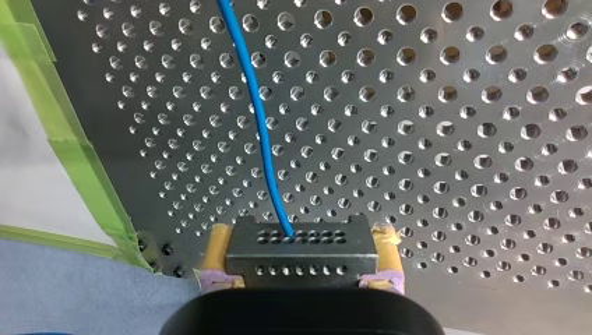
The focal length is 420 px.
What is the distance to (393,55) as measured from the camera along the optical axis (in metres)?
0.208

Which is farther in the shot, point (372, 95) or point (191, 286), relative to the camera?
point (191, 286)

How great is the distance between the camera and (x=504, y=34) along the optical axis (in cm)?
18.7

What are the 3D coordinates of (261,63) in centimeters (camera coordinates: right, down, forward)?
(-2.0, -6.5, 23.7)

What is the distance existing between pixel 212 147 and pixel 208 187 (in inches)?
1.59

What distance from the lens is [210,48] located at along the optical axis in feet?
0.785

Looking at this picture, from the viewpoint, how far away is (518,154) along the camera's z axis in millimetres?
219

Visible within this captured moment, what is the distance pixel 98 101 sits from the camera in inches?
11.52

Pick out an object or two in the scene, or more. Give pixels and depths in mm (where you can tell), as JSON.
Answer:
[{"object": "cable", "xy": [261, 117]}, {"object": "table", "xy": [453, 140], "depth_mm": 226}, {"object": "connector", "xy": [300, 254]}]

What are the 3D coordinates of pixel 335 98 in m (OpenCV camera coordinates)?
(0.021, -0.045, 0.234)

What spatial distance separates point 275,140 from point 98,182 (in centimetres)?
17.8

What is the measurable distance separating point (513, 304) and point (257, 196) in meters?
0.191

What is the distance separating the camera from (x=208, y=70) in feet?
0.812

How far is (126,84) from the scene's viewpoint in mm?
275

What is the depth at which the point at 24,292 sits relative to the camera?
0.545 metres

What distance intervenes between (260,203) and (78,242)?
25.2cm

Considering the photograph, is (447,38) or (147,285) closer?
(447,38)

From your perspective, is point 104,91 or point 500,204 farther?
point 104,91
